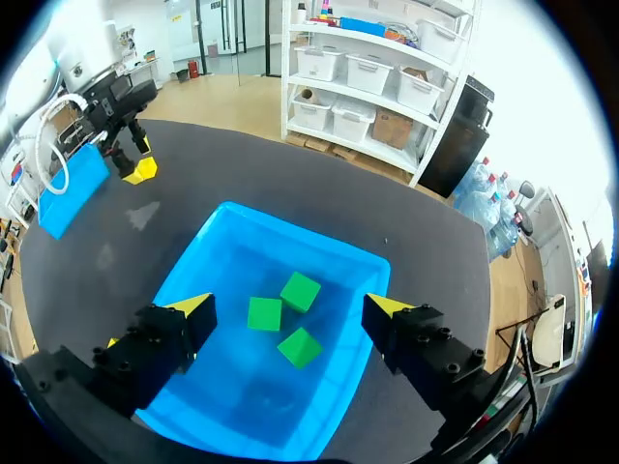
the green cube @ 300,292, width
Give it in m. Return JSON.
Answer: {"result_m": 0.029}
